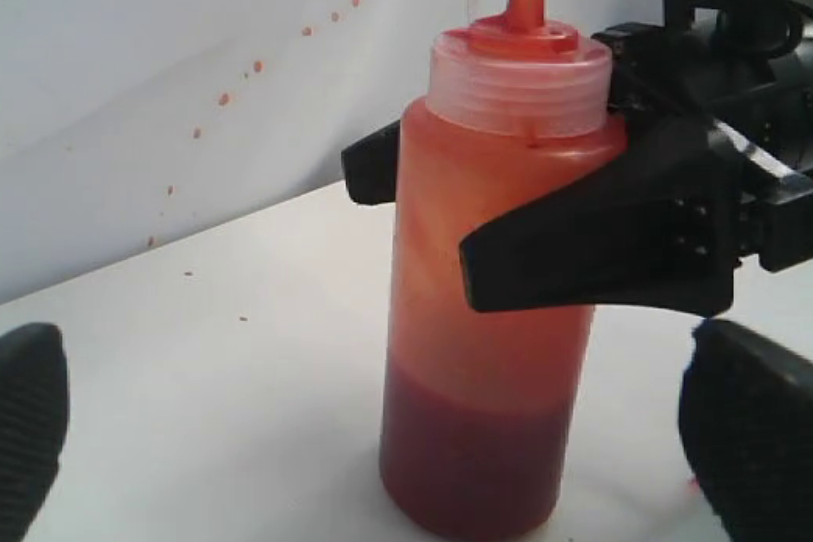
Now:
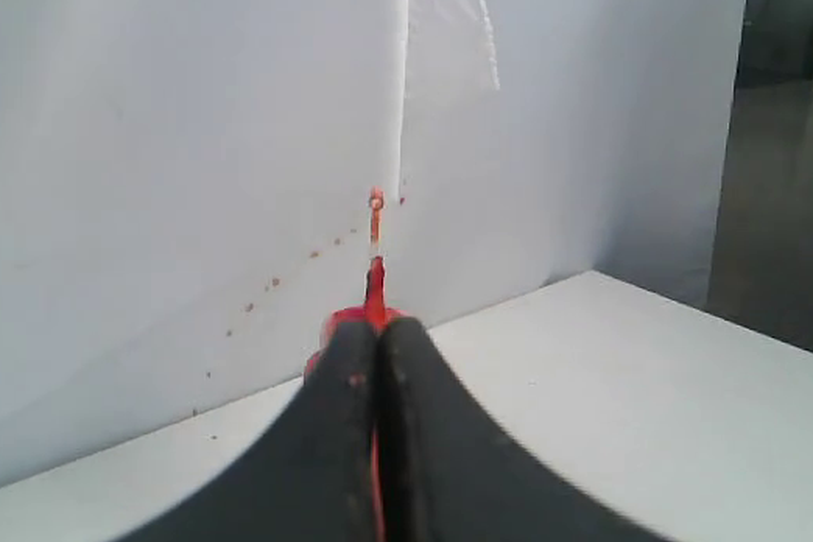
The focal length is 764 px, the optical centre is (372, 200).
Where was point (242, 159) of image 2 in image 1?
out of view
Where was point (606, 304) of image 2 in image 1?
hidden
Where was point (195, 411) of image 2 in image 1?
[155, 241]
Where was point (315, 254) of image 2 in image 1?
[308, 32]
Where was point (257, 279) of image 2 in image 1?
[236, 58]
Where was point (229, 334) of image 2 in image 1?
[199, 135]
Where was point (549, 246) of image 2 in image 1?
hidden
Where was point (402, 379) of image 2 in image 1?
on the gripper
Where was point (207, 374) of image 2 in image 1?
[171, 190]
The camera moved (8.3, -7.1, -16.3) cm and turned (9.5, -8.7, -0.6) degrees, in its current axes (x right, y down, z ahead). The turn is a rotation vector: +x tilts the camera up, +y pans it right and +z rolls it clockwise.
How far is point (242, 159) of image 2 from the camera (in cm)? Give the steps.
Same point in image 1: out of view, so can't triangulate
Depth: about 57.0 cm
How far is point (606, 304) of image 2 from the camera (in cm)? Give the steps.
Same point in image 1: hidden, so can't triangulate
Depth: about 86.8 cm
